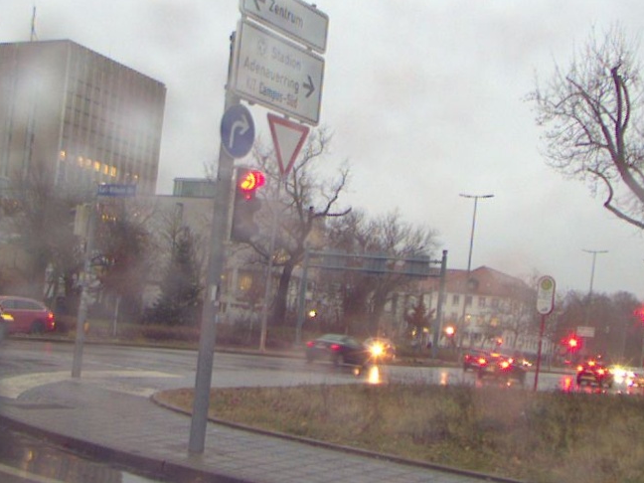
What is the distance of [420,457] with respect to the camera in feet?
39.8

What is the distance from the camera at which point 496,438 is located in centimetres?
1339

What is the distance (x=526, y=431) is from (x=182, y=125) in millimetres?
7030

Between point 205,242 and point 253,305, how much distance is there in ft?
188

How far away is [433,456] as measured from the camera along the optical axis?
12.2m

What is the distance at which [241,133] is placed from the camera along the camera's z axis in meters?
11.3

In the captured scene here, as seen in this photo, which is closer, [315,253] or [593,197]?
[593,197]

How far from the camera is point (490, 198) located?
2929 inches

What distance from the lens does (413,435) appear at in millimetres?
13555

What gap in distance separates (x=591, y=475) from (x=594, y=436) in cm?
304

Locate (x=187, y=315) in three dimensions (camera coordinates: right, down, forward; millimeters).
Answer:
(-10877, 5683, 77626)

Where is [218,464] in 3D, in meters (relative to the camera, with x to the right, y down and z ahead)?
(-1.12, 2.29, 10.26)

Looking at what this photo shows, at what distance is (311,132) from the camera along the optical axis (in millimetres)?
11991

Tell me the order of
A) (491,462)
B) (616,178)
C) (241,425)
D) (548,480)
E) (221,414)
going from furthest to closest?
(616,178), (221,414), (241,425), (491,462), (548,480)

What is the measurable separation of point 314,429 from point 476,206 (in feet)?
205

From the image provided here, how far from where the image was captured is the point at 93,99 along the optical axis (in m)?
11.0

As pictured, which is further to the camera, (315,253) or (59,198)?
(315,253)

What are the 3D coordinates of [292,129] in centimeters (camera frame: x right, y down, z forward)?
(-37, -126, 1182)

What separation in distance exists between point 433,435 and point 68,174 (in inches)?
2331

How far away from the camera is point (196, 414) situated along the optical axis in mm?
13878

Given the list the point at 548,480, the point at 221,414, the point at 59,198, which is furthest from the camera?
the point at 59,198

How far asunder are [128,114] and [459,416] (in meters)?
8.21

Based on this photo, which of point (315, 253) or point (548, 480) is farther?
point (315, 253)
